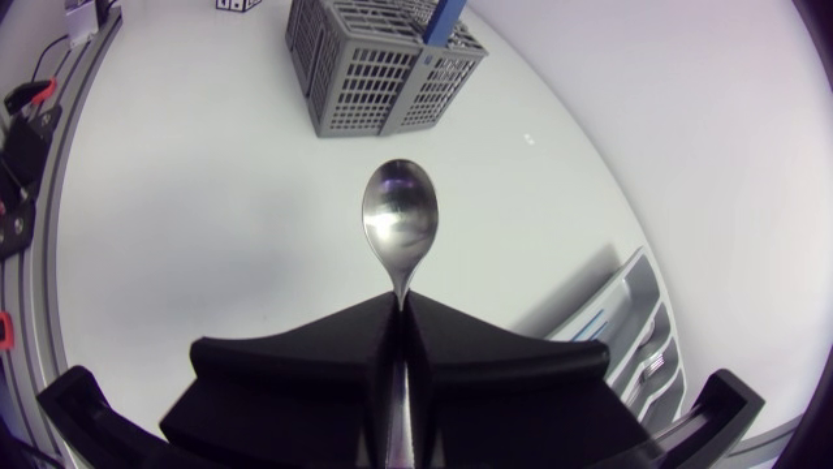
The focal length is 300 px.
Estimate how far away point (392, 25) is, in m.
0.200
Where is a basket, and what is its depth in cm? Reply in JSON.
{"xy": [383, 80], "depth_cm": 22.9}
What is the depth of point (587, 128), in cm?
56.6
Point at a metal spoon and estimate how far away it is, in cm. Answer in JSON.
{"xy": [400, 213], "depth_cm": 10.7}
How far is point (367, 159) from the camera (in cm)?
28.2
